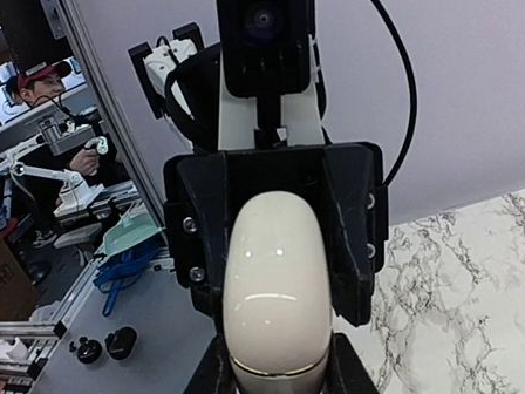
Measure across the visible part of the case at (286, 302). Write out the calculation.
Actual size ≈ 2.2 cm
Endpoints: (223, 302), (331, 302)
Size in pixels = 331 - 223 = 108 px
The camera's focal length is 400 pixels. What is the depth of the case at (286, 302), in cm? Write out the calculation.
Depth = focal length * actual size / size in pixels = 400 * 2.2 / 108 = 8.1 cm
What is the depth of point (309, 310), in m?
0.074
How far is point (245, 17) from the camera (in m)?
0.152
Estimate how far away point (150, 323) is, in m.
0.632
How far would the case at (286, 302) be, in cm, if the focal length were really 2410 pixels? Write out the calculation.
Depth = focal length * actual size / size in pixels = 2410 * 2.2 / 108 = 49.1 cm
